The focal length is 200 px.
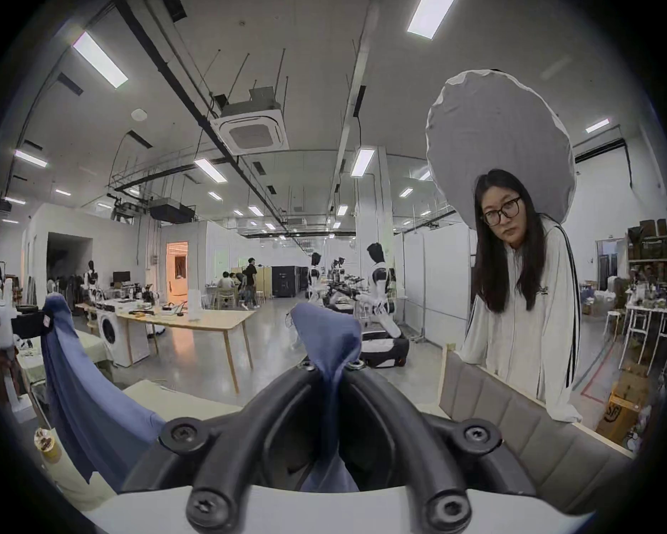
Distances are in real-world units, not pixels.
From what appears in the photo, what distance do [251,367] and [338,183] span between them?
6.46 meters

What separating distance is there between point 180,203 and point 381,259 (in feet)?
21.85

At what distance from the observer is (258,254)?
774.1 cm

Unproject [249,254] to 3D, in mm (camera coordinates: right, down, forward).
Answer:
(-3361, -493, 7613)

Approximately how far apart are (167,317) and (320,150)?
606.2 centimetres

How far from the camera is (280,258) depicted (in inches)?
312.89

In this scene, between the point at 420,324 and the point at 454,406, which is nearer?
the point at 454,406

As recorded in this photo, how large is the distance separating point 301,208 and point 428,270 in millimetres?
6820

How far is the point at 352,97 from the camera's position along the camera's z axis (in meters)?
2.72

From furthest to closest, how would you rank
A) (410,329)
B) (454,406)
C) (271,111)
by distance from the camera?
(410,329) → (271,111) → (454,406)

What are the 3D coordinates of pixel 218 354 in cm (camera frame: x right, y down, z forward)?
(-179.3, 136.2, 264.1)

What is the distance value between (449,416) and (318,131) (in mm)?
6155

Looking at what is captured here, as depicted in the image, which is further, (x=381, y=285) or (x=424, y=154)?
(x=424, y=154)

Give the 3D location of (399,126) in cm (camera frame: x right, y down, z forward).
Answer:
(180.0, -380.4, 443.9)

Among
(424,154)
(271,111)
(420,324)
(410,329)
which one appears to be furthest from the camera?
(424,154)

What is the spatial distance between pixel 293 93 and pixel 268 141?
6.187 feet

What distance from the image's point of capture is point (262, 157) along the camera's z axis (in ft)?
19.33

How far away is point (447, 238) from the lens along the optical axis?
2.50 m

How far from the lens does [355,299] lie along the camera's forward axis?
224.9 cm

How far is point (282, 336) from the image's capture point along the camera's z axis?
364.6cm

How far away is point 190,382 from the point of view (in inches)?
66.81

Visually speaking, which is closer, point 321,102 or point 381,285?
point 381,285

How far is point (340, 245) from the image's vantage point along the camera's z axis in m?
8.16
